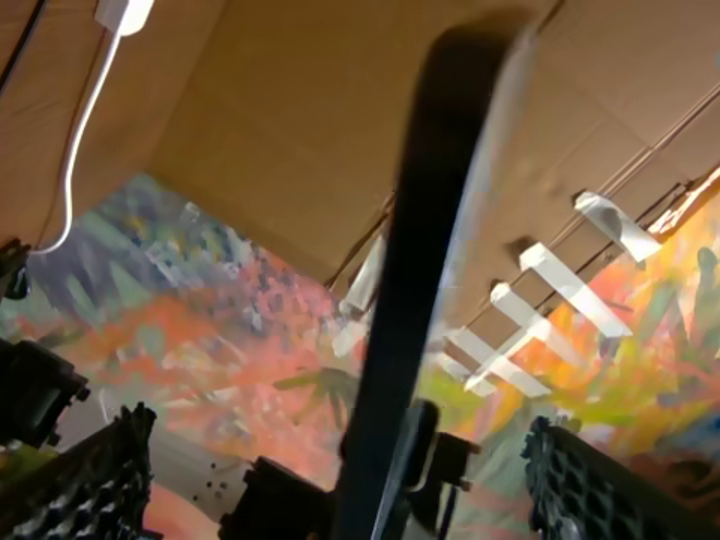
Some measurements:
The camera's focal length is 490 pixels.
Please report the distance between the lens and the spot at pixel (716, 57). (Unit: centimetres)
Roughly 76.4 centimetres from the viewpoint.
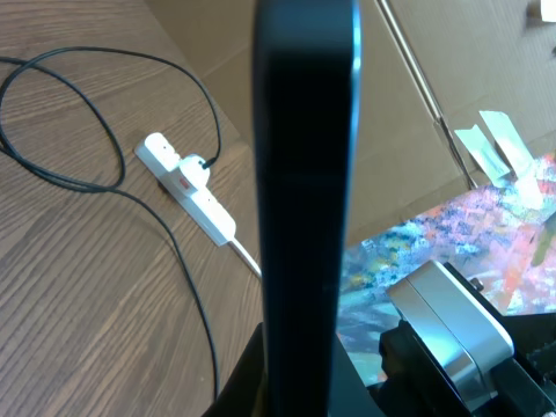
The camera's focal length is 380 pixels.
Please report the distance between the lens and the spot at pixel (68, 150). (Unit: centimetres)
Roughly 46.6 centimetres from the viewpoint.
